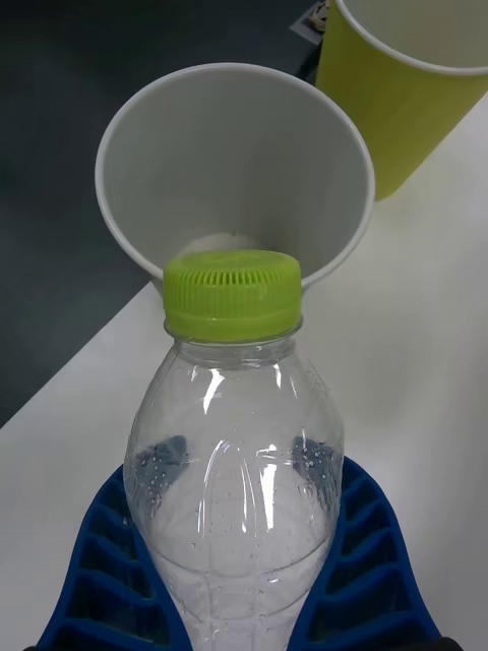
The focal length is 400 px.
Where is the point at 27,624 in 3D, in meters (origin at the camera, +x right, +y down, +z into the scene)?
(-0.211, 0.292, 0.391)

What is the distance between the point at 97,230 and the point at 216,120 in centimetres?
110.3

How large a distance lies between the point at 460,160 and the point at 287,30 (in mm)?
1474

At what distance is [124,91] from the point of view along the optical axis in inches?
60.33

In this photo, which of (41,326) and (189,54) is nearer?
(41,326)

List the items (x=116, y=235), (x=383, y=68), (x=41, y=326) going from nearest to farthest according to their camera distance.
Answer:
(x=116, y=235) < (x=383, y=68) < (x=41, y=326)

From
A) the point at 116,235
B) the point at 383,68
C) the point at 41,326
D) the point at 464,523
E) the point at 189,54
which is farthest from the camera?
the point at 189,54

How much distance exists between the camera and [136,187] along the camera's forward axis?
0.352 meters

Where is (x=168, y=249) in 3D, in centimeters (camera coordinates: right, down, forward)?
(-9.1, -9.6, 49.2)

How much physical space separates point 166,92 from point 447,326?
0.431 metres

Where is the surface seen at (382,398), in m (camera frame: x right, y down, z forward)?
(0.172, 0.086, 0.487)

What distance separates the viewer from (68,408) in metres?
0.452

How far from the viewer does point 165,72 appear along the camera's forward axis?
156.9cm

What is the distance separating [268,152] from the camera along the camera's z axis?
39.6 centimetres

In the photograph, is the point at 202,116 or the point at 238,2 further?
the point at 238,2

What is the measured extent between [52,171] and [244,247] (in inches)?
47.21

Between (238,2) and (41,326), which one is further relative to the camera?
(238,2)

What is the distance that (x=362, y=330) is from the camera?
51.0 centimetres

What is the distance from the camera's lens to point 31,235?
4.373ft

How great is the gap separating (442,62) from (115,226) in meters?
0.461

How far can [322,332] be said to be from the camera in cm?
50.5

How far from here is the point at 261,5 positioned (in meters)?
1.707

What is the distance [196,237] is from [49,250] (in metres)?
0.998
